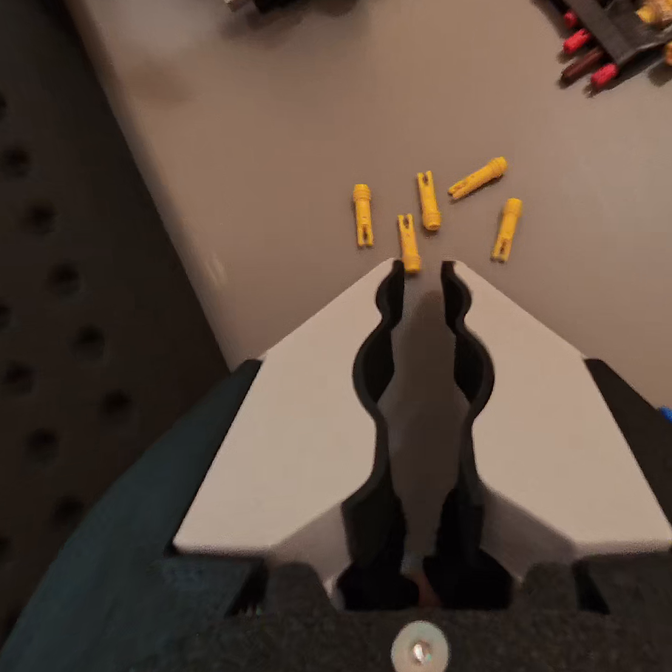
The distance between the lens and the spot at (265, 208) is 7.0 inches.
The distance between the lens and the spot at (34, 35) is 7.3 inches.
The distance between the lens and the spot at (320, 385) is 3.6 inches.
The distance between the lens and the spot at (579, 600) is 2.3 inches.
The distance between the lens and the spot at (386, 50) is 6.8 inches.
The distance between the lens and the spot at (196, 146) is 7.3 inches.
